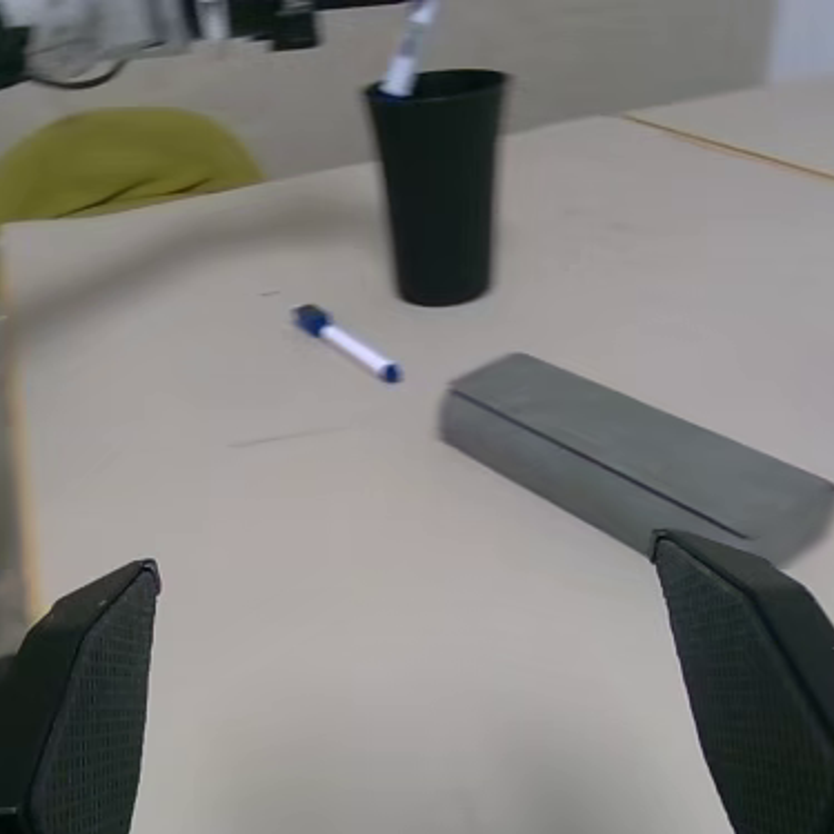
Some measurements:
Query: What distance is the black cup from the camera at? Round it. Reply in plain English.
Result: The scene depth at the black cup is 19 inches.
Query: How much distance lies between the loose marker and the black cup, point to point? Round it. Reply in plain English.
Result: Between the loose marker and the black cup, the distance is 4 inches.
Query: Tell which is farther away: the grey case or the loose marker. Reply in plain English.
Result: Given the grey case and the loose marker, the farther one from the lens is the loose marker.
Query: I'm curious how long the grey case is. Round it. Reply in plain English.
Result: The length of the grey case is about 6 inches.
